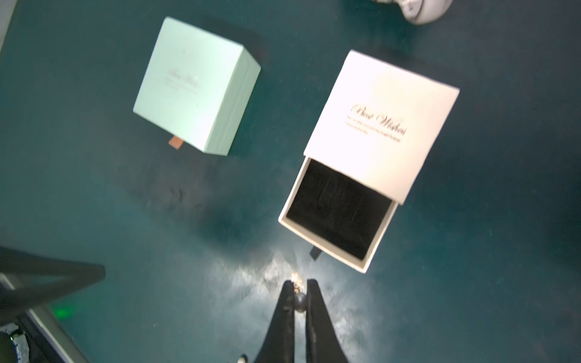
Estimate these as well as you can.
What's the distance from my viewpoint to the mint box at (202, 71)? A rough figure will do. Estimated at 19 centimetres.
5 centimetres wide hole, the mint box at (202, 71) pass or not No
